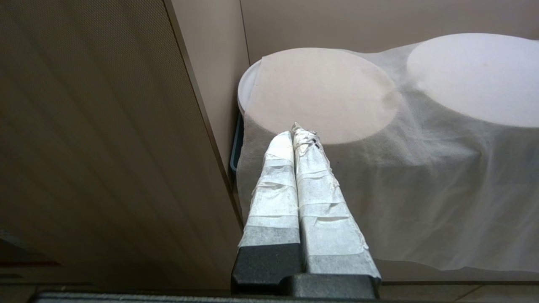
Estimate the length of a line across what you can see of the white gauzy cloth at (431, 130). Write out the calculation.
Real size ~ 38.2 cm
Endpoints: (431, 47), (431, 266)
Size in pixels = 266 - 47 = 219 px
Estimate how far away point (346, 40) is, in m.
0.559
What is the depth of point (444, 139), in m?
0.344
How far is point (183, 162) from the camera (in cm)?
41.2
